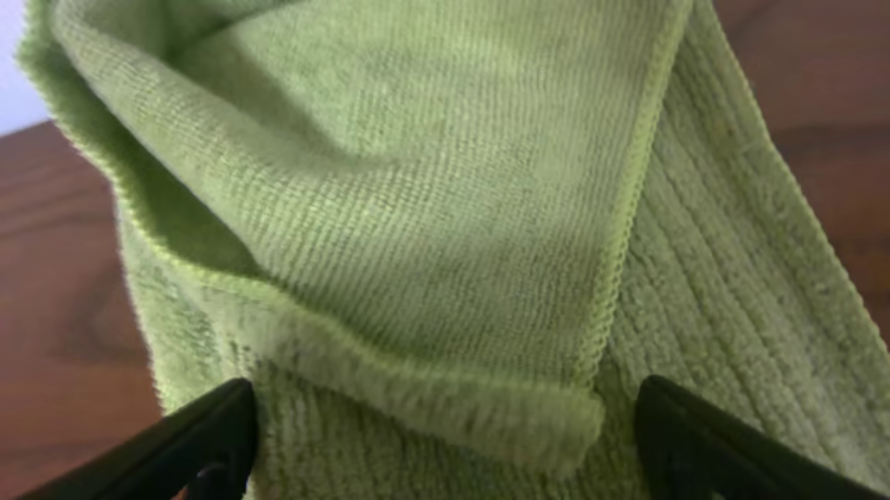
tool tip to the green fabric at [465, 215] along axis (inches) = 1.0
Image vertical correction to aim the jaws at the green fabric at [465, 215] = up
lateral correction for the green fabric at [465, 215] (inches) = 0.2 right
